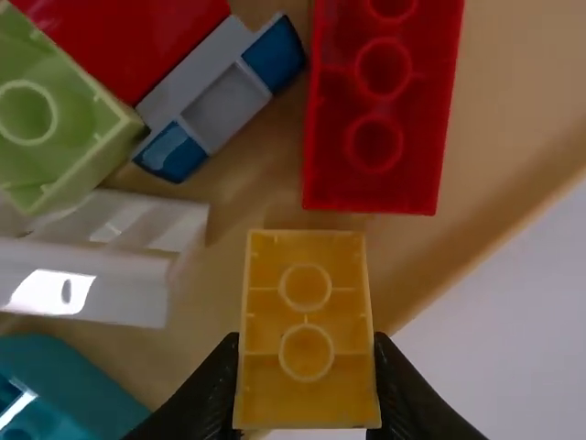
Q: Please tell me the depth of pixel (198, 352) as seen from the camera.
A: Maybe 111 millimetres.
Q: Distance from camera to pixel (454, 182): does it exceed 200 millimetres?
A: Nope.
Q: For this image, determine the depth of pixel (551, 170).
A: About 109 millimetres from the camera.
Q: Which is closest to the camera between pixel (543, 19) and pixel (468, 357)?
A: Pixel (543, 19) is the nearer one.
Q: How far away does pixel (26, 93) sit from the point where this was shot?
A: Its depth is about 75 millimetres.
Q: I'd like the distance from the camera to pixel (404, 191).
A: I'd estimate 85 millimetres.
